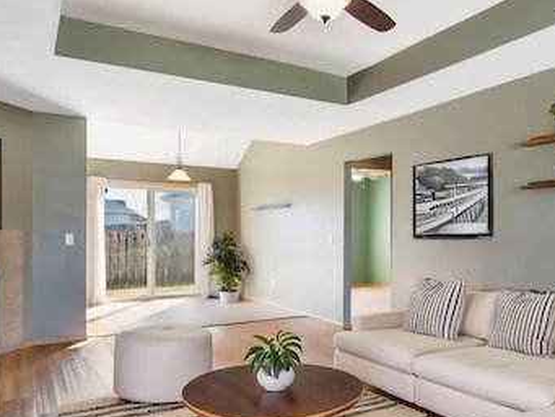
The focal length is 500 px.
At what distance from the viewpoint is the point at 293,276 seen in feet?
24.7

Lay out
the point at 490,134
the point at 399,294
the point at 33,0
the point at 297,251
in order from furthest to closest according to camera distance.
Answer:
the point at 297,251 → the point at 399,294 → the point at 490,134 → the point at 33,0

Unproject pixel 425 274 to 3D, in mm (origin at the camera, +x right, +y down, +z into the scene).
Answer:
(1496, 665, 4857)

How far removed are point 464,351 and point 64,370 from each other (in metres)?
3.28

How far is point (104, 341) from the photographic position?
215 inches

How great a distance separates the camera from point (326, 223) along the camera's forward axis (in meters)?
6.69

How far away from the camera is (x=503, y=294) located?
345cm

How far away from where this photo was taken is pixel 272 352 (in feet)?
8.65

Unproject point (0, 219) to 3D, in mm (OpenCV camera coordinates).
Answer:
(-2686, 120, 5140)

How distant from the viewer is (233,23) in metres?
3.75

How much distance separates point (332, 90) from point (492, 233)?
6.51 feet

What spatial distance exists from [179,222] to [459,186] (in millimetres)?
6142

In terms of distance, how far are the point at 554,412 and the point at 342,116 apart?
12.4 ft

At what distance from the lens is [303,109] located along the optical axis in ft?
16.5

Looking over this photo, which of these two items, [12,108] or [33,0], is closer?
[33,0]

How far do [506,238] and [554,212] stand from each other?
18.3 inches

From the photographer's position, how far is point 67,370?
14.2 feet

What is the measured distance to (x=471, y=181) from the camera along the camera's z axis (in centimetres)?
434

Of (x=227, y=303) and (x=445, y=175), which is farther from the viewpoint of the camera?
(x=227, y=303)

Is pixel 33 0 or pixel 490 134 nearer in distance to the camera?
pixel 33 0

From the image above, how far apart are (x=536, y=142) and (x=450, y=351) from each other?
175 cm

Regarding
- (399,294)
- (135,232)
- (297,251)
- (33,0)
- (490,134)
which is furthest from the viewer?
(135,232)

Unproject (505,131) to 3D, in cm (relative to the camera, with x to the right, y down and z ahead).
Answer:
(190, -64, 404)
